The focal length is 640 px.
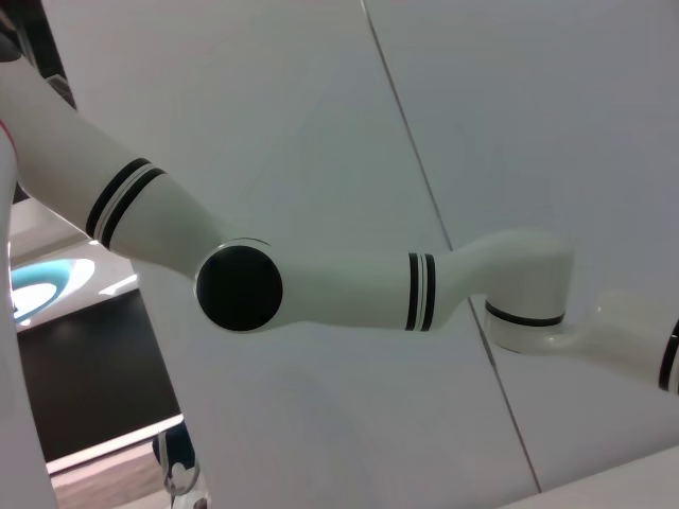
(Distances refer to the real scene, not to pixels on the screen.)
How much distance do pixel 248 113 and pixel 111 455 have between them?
5153 millimetres

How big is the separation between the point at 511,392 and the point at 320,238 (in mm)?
318

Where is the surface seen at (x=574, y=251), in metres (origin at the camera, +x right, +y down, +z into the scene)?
(0.296, -0.006, 0.837)

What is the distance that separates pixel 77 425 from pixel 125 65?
4.914m

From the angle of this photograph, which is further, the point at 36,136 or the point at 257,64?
the point at 257,64

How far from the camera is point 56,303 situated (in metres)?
4.814

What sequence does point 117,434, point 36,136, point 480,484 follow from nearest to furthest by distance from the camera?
point 36,136 → point 480,484 → point 117,434

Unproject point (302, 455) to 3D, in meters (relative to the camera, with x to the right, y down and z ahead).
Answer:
(-0.056, 0.258, 0.836)

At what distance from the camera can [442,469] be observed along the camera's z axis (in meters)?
0.823

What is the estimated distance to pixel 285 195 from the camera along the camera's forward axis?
862mm

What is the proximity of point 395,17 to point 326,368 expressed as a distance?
0.477 metres

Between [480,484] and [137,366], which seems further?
[137,366]

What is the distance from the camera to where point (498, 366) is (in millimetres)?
830

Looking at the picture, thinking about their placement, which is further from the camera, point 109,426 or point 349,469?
point 109,426

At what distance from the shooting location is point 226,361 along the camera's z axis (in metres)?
0.851

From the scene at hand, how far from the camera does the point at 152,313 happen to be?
86.2cm

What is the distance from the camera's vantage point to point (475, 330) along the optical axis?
835mm

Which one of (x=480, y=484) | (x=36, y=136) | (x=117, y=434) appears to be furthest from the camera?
(x=117, y=434)

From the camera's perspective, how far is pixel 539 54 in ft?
2.788

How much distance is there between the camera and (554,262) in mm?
515

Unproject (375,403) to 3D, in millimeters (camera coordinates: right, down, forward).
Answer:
(37, 191, 836)

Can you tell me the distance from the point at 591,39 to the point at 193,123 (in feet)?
1.761

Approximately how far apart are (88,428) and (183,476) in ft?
14.777
